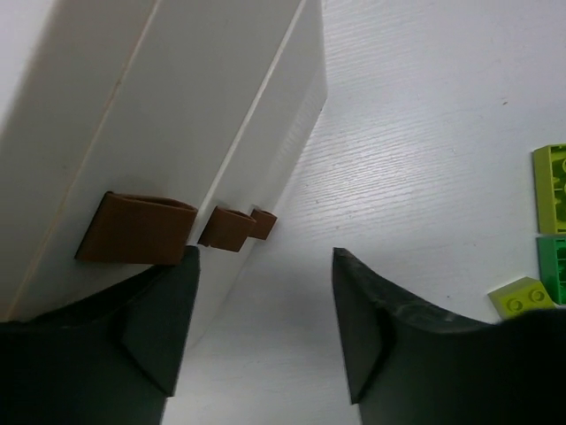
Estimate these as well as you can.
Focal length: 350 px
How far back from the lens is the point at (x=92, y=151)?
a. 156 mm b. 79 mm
b
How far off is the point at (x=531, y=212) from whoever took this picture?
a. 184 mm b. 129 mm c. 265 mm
c
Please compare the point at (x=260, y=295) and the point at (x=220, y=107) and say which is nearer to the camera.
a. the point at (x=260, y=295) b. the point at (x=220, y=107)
b
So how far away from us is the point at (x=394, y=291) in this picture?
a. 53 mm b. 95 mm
b
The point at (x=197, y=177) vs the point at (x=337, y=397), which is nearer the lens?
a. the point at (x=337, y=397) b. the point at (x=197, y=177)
b
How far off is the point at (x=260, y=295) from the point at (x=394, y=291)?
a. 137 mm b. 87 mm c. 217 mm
c
